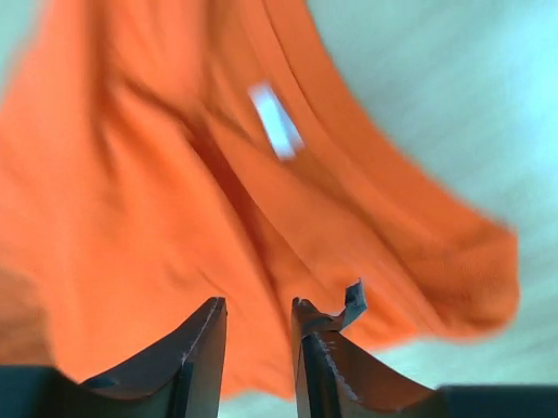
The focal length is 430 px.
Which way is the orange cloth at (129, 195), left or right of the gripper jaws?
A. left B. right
A
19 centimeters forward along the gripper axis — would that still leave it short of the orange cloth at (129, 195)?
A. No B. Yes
A
